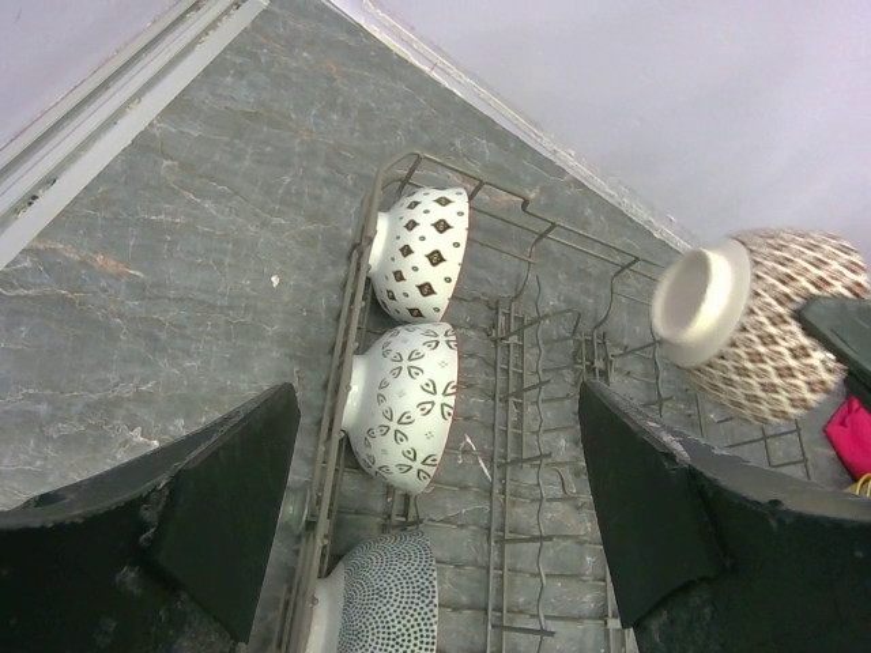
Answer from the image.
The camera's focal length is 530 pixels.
Q: Longest visible extent of the leaf-patterned bowl seen at (398, 415)? Tell me briefly.
A: Roughly 9.7 cm.
Q: Okay, the pink cloth versus the dish rack: which one's closer to the camera? Answer in a sentence.
A: The dish rack is closer to the camera.
Q: From the camera, how far is the leaf-patterned bowl seen at (398, 415)? Answer in a sentence.
A: It's about 30.6 cm away.
